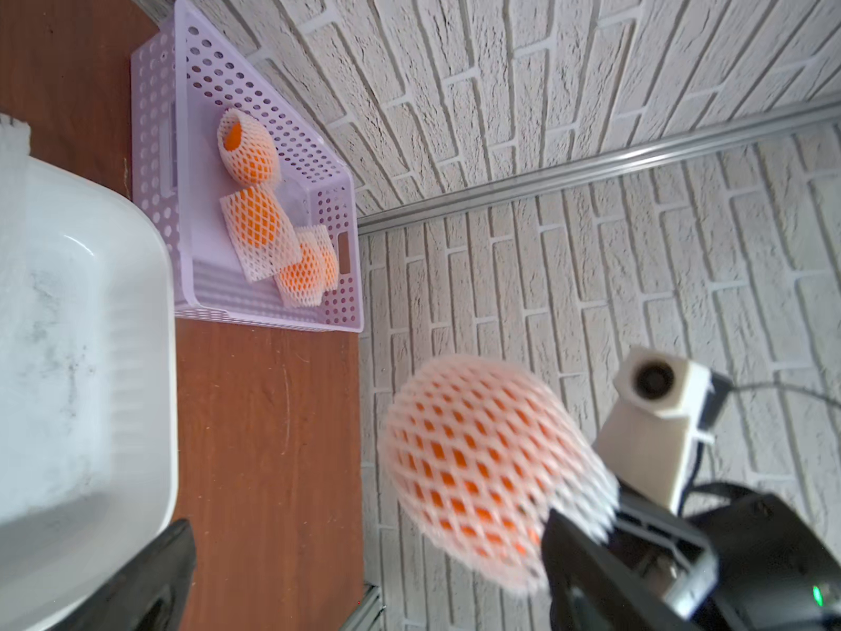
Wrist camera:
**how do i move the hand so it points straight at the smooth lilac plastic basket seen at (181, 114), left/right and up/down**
Roughly 0.156m left and 0.101m up.

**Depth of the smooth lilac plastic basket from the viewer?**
It's roughly 0.290m from the lens.

